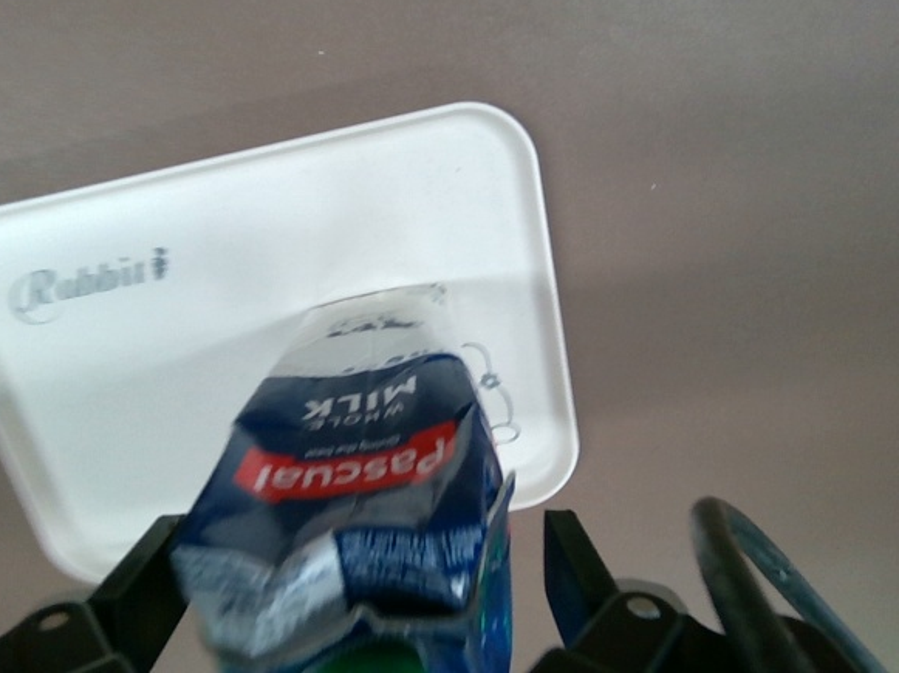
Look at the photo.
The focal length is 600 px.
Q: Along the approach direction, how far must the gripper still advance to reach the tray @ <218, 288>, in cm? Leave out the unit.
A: 15
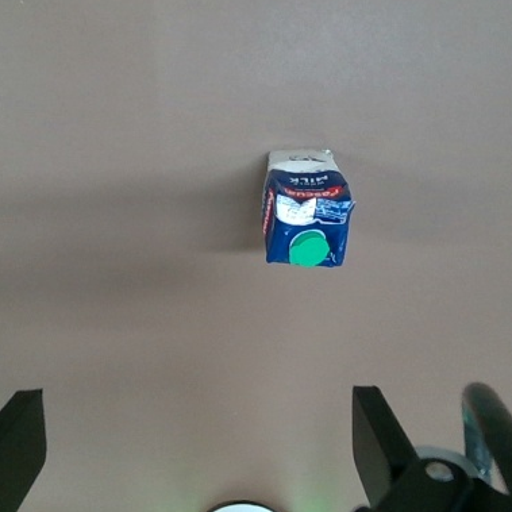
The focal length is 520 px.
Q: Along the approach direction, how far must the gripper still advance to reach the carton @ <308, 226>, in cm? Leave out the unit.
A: 28
